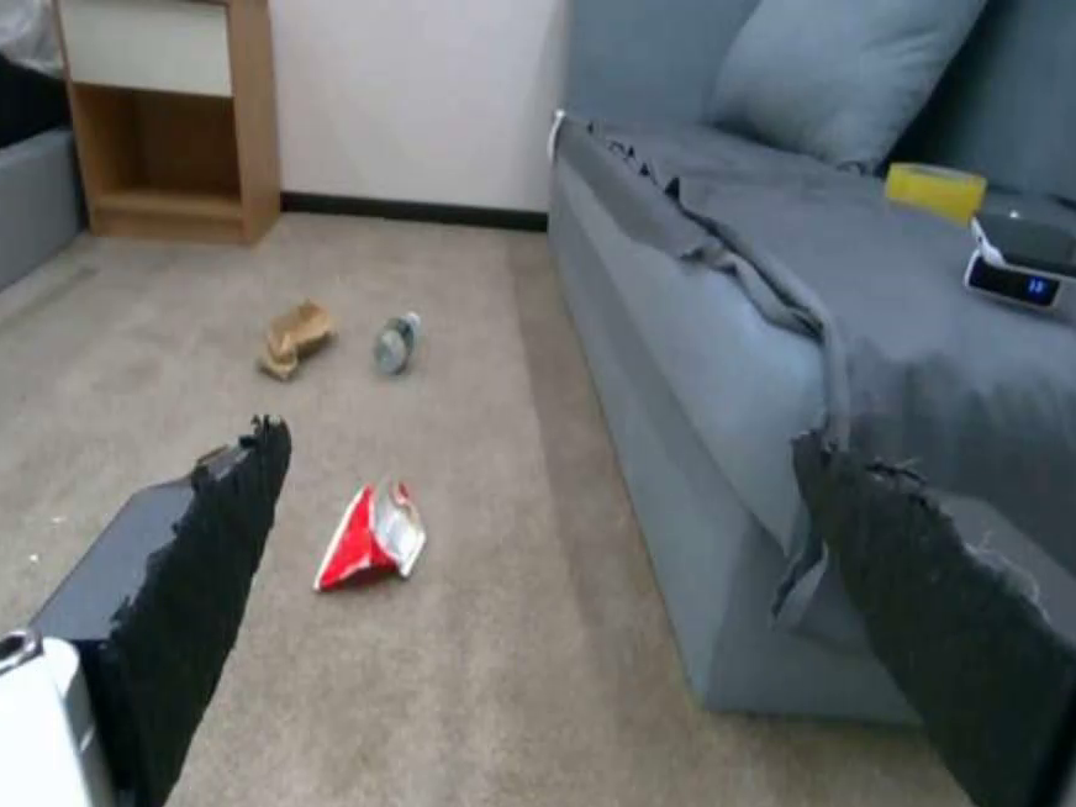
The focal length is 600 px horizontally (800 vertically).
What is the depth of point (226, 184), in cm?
172.4
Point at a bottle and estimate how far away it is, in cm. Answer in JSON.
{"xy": [399, 335], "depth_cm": 108.3}
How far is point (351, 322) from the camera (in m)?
1.251
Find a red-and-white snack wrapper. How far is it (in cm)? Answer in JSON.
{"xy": [378, 538], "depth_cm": 72.1}
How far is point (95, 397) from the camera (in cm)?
94.9
